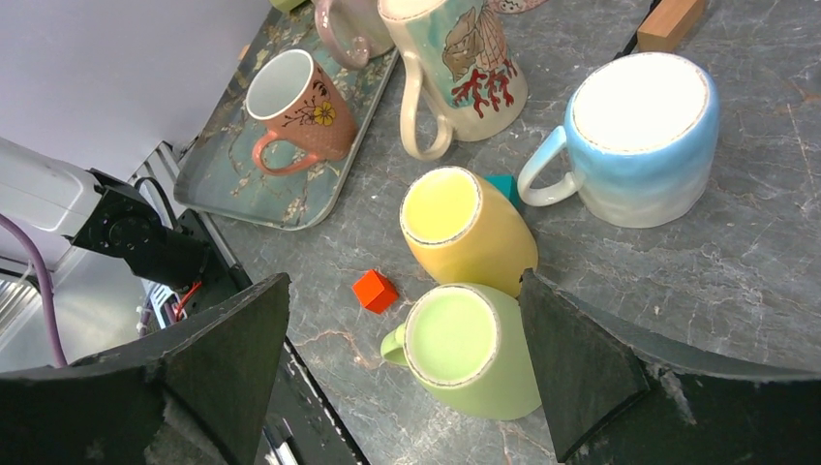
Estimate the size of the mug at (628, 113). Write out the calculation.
Real size ~ 11.0 cm
Edges: (603, 219), (643, 53)
Size in pixels = sqrt((643 - 603)**2 + (219 - 53)**2) = 171 px
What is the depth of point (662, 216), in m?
0.281
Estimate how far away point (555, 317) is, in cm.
11.3
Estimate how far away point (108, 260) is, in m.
0.632
